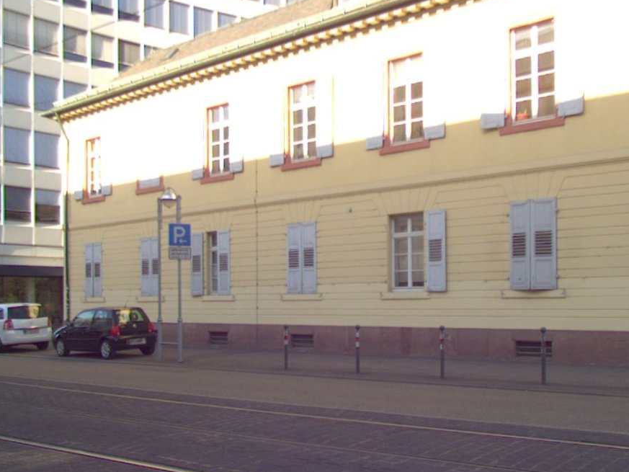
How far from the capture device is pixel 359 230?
1976 centimetres

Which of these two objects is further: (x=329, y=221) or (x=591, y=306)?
(x=329, y=221)

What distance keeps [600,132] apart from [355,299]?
7.43 meters

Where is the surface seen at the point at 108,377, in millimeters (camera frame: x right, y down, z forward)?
(-4588, 3051, 15770)

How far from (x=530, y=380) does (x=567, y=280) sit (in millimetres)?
3647

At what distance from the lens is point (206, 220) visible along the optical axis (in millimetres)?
23692

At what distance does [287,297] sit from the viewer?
21.2m

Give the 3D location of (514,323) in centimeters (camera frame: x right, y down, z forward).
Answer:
(469, 199, 1678)

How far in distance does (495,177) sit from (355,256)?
4460 mm

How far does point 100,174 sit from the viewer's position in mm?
27659

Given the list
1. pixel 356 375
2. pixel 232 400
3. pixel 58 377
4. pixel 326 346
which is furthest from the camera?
pixel 326 346

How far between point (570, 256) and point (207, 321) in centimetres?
1202

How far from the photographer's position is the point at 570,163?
16.2 metres

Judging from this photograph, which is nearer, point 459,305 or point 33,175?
point 459,305

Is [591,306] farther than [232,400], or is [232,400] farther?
[591,306]

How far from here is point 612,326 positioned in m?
15.4

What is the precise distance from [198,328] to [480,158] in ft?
36.2

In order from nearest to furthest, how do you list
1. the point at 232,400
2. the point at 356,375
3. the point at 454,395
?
1. the point at 232,400
2. the point at 454,395
3. the point at 356,375

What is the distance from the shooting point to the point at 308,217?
2093 centimetres

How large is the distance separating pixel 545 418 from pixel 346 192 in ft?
38.6

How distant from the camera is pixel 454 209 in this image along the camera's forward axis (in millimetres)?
17956

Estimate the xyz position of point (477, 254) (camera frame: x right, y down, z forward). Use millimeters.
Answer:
(3956, 445, 17471)

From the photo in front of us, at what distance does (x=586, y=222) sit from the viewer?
52.2 ft
